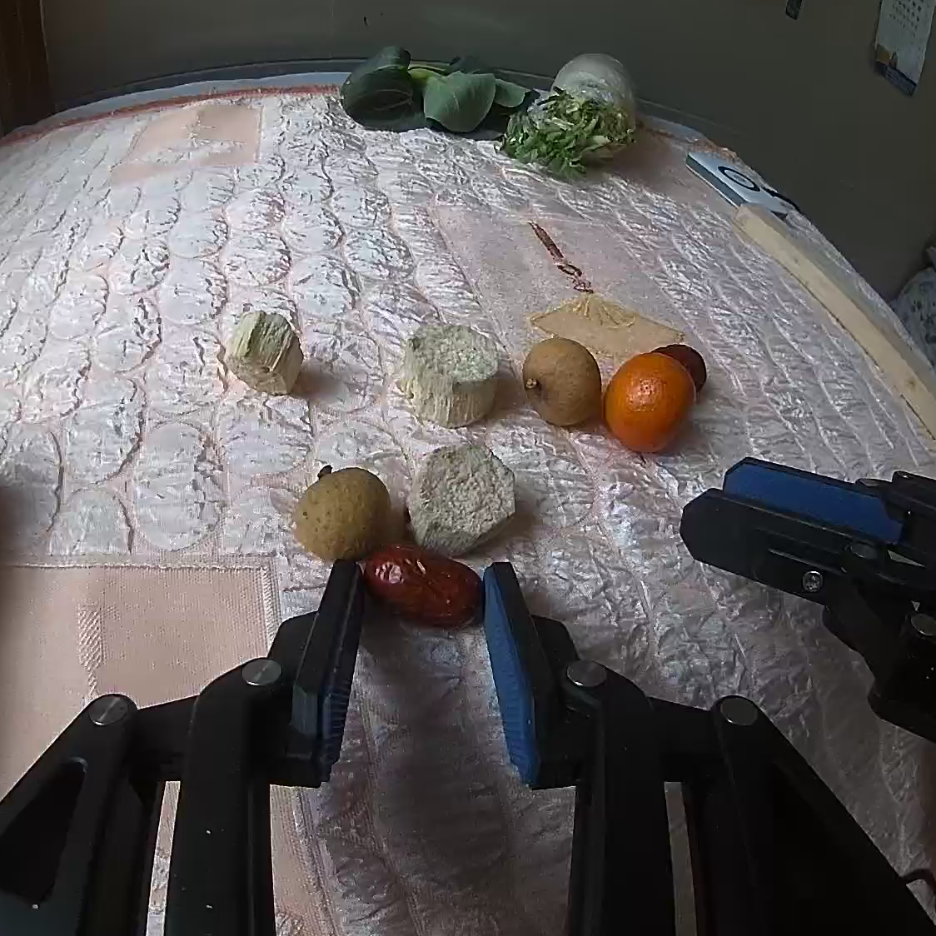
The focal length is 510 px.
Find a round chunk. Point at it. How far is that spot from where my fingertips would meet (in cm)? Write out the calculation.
Where the fingertips would meet: pixel (418, 590), depth: about 13.1 cm
Round chunk: pixel (450, 386), depth: about 15.0 cm
Forward = object depth - fingertip depth = 15.0 - 13.1 = 1.9 cm
Right of the fingertips: about 0.9 cm
Down from the fingertips: about -5.5 cm
Straight-line distance = sqrt(forward^2 + right^2 + down^2) = sqrt(1.9^2 + 0.9^2 + (-5.5)^2) = 5.9 cm
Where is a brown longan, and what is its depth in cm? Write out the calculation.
Pixel: (341, 513)
Edges: (292, 515), (393, 515)
Apparent span = 393 - 292 = 101 px
Real span: about 2.5 cm
Distance from the camera = focal length * real span / apparent span = 510 * 2.5 / 101 = 12.6 cm
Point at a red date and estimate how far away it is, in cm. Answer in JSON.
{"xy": [420, 584], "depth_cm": 11.8}
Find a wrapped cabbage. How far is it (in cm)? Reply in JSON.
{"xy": [581, 107], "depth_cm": 27.1}
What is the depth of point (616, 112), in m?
0.27
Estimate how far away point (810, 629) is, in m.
0.13
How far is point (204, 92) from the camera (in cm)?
35.5
